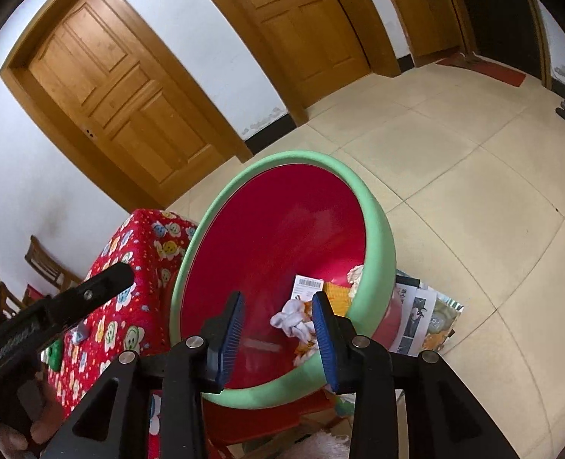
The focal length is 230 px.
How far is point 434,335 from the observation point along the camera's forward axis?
0.895 ft

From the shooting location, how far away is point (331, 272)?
1.280 feet

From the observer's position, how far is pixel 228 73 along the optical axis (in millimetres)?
1120

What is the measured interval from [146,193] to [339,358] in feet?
6.389

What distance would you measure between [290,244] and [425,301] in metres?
0.236

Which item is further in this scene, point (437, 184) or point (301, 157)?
point (437, 184)

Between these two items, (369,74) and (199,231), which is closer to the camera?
(199,231)

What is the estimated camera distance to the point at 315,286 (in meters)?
0.384

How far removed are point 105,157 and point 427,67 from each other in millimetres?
2590

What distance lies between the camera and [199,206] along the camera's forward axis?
149.5cm

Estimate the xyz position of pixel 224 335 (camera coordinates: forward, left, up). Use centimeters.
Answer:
(8.3, 2.3, -4.1)

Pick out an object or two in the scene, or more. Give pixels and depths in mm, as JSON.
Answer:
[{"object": "foil packet", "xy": [429, 319], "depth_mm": 289}, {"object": "barcoded paper", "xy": [306, 287], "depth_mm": 384}]

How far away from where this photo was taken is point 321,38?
128.3 centimetres

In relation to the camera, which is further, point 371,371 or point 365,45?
point 365,45

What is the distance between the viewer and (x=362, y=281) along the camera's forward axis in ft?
0.418

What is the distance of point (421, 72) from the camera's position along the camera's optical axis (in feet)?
4.091

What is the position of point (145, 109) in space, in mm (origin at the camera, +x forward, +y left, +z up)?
(1245, 927, 830)

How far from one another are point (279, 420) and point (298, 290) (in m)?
0.214
